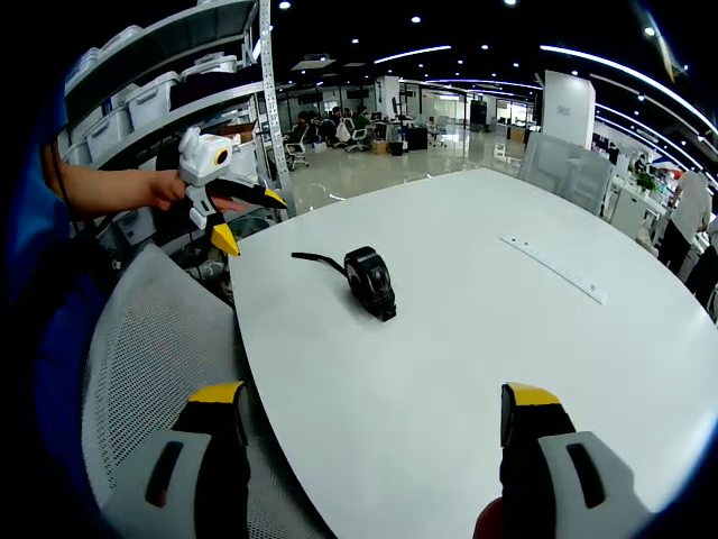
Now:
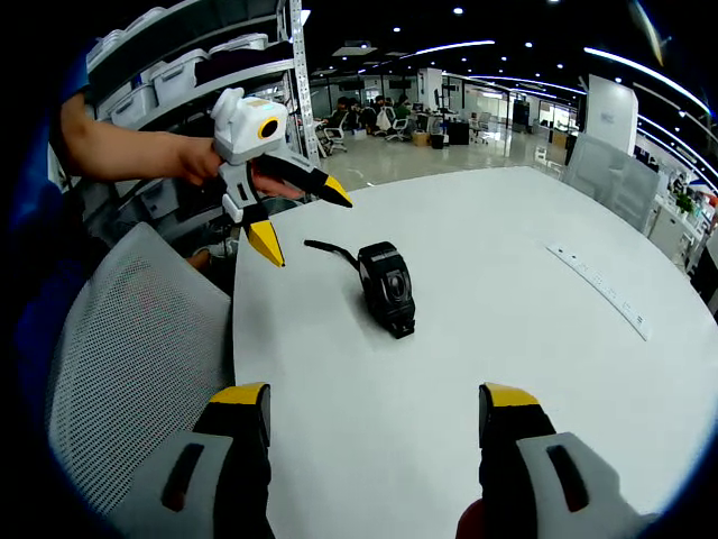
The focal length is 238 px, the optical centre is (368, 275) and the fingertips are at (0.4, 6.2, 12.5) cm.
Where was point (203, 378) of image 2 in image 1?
[219, 376]
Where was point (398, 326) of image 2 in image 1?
[384, 311]
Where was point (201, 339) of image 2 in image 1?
[213, 343]
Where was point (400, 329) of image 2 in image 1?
[385, 313]
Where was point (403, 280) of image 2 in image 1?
[384, 273]
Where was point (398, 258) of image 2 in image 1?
[378, 258]
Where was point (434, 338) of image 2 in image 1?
[416, 323]
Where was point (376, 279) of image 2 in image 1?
[363, 275]
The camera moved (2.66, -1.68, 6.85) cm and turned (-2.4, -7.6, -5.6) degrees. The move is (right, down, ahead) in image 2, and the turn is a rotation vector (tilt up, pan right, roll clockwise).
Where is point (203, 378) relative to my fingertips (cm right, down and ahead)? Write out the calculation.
Match in image 1: (219, 376)
Lens distortion: too large to triangulate
Estimated depth ~ 22.4 cm
Right of the camera ~ -20.6 cm
Down from the camera ~ 13.0 cm
From the fingertips = (right, down, depth) - fingertips = (-20.6, 13.0, 22.4) - (0.4, 6.2, 12.5) = (-21.0, 6.8, 9.9) cm
Between the fingers? no
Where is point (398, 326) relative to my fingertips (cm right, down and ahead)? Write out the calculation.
Match in image 1: (384, 311)
Lens distortion: small
With the camera's turn undone = (384, 311) rotated by (2.4, 7.6, 5.6) degrees = (413, 304)
Disparity in y = 304 - 326 = -22 px
Pixels from centre = 304 - 275 = 29 px
Depth = (focal length * move down - pixels from centre * move ahead) / disparity = (238 * (-1.68) - 29 * 6.85) / (-22) = (-399.84 - 198.65) / (-22) = -598.49 / (-22) = 27.2 cm
Right of the camera ~ 3.6 cm
Down from the camera ~ 6.0 cm
From the fingertips = (right, down, depth) - fingertips = (3.6, 6.0, 27.2) - (0.4, 6.2, 12.5) = (3.2, -0.2, 14.7) cm
Between the fingers? no
